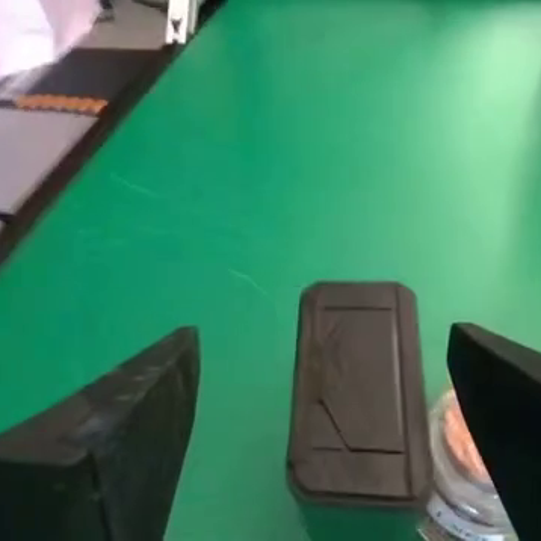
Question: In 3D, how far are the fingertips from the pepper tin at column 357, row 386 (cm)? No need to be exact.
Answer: The pepper tin at column 357, row 386 is 2 cm away.

